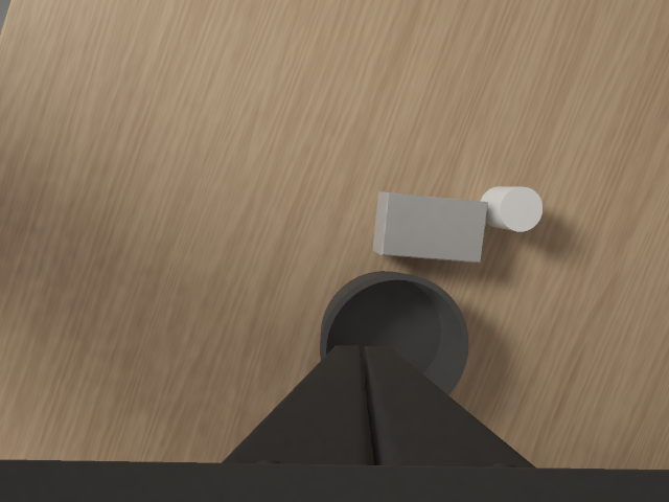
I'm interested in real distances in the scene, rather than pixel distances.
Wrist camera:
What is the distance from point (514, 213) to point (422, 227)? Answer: 3.8 centimetres
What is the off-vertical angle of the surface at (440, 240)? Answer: 90°
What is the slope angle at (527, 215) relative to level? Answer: 0°
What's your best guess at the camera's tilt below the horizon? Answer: 80°
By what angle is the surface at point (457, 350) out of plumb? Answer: 7°
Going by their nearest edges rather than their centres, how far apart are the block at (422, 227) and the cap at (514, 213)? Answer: 0.4 centimetres
